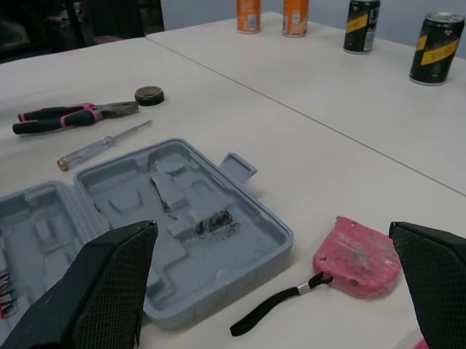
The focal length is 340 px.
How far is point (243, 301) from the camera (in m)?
0.23
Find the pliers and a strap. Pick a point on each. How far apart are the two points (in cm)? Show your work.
Pliers: at (48, 119), depth ~ 43.3 cm
Strap: at (243, 326), depth ~ 21.7 cm
Gap in the image plane ~ 31.1 cm
Depth gap = 43.3 - 21.7 = 21.6 cm
Straight-line distance = sqrt(gap in the image plane**2 + depth gap**2) = sqrt(31.1**2 + 21.6**2) = 37.9 cm
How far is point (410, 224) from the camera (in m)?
0.10
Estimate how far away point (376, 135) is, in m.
0.40
